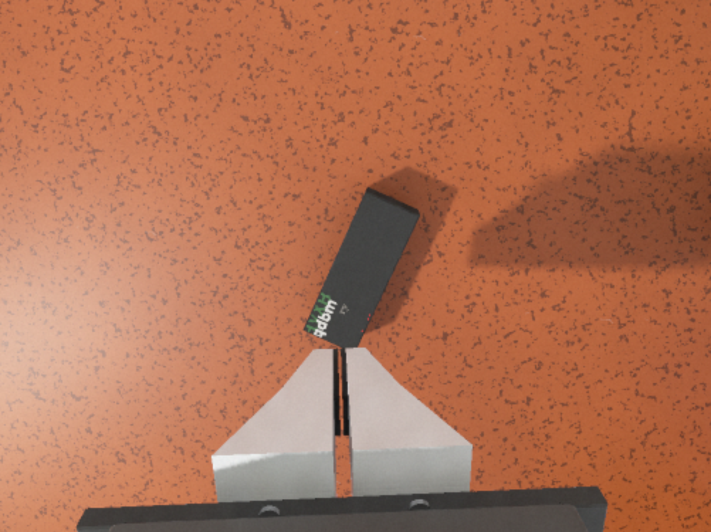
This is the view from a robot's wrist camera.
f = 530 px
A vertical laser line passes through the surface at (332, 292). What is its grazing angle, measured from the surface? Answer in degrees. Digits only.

90

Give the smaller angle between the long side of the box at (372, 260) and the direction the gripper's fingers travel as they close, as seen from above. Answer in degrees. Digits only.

64

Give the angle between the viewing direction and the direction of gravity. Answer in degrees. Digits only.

14

